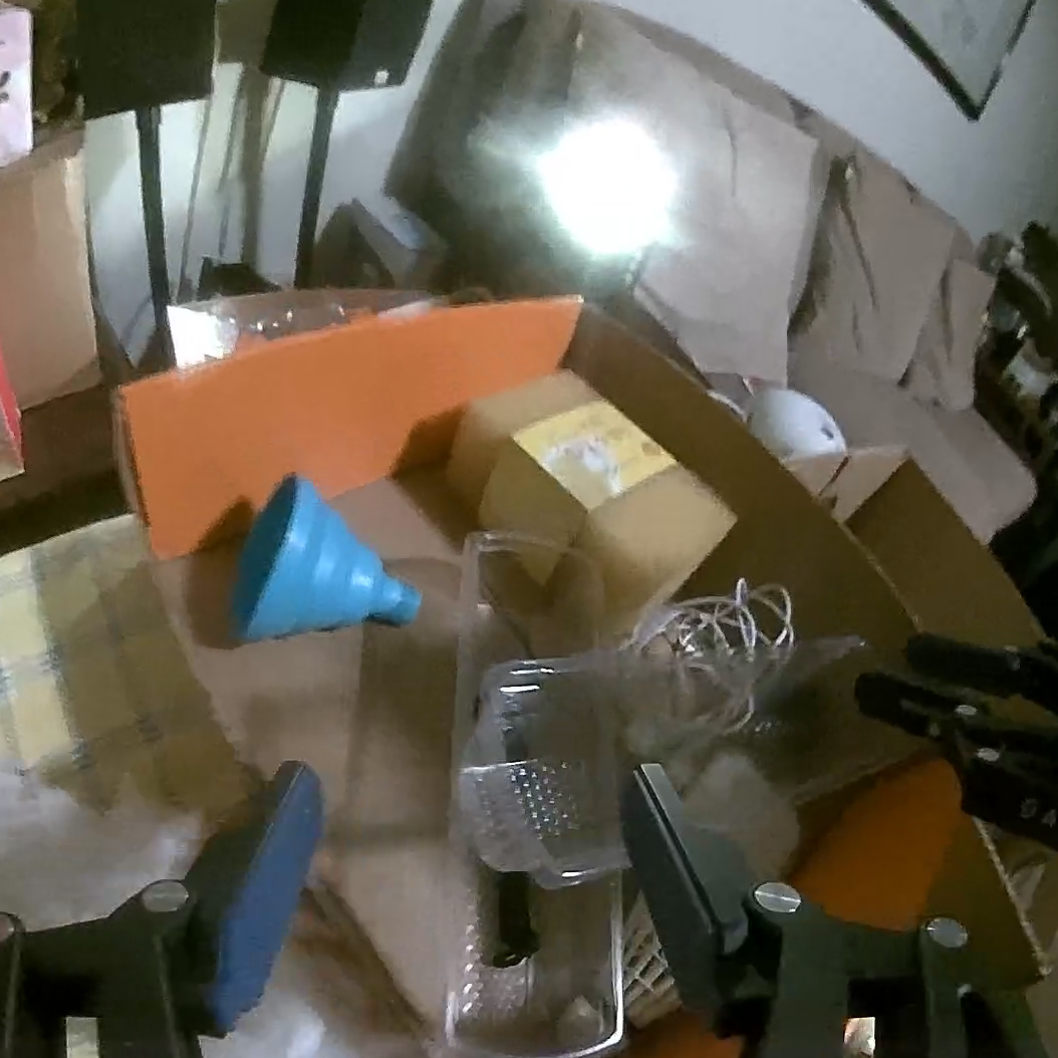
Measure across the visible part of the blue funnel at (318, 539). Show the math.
True span: about 5.7 cm
Edge pixels: (312, 483), (328, 630)
Apparent span = sqrt((328 - 312)^2 + (630 - 483)^2) = 148 px
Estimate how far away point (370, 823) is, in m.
0.215
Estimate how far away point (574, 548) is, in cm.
25.8
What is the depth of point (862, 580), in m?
0.241
